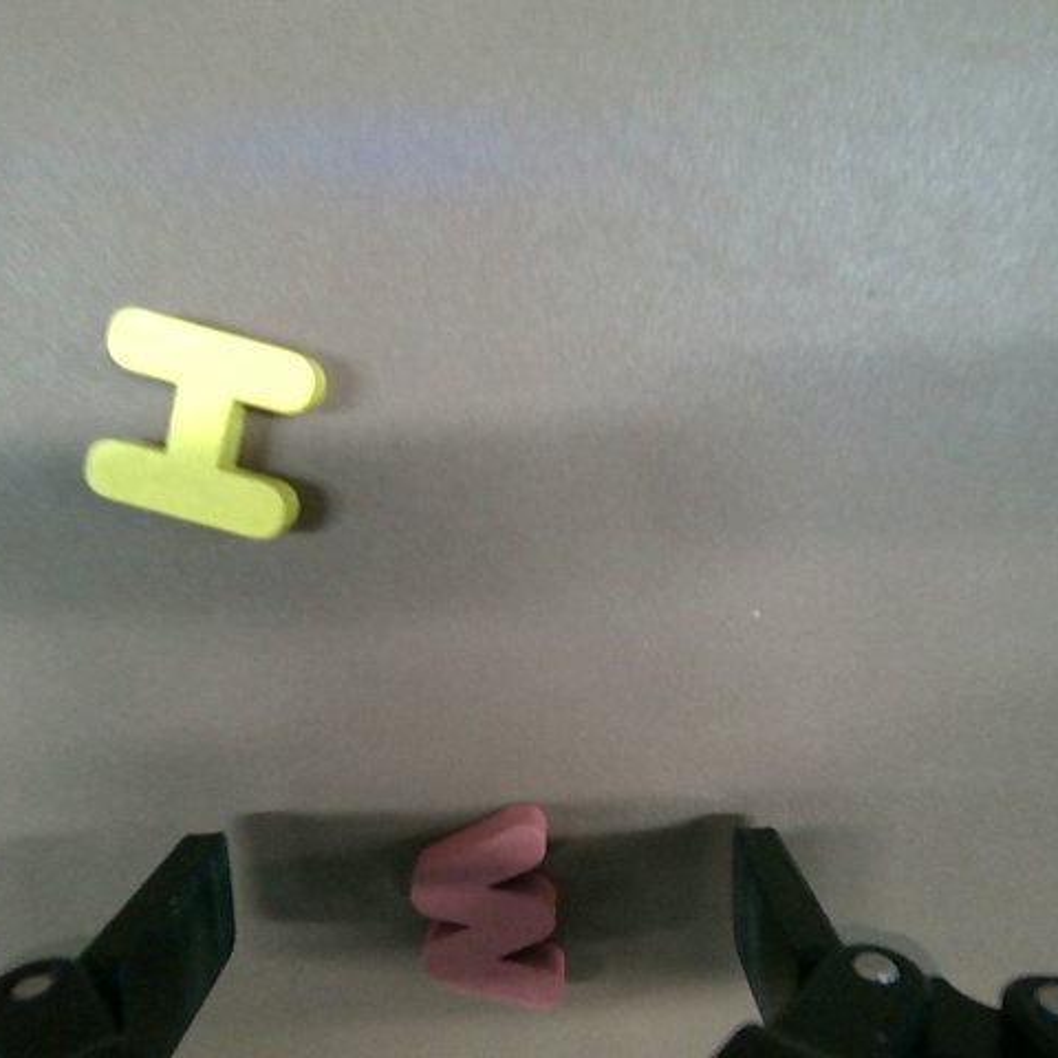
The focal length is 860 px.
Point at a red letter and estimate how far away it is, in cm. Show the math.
Position in the image: (492, 907)
Edges: (474, 823), (498, 1002)
Size in pixels = sqrt((498 - 474)^2 + (1002 - 823)^2) = 181 px
True size ≈ 3.2 cm
Depth = focal length * true size / size in pixels = 860 * 3.2 / 181 = 15.2 cm
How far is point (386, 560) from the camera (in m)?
0.142
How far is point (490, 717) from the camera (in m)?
0.147
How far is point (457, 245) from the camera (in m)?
0.133
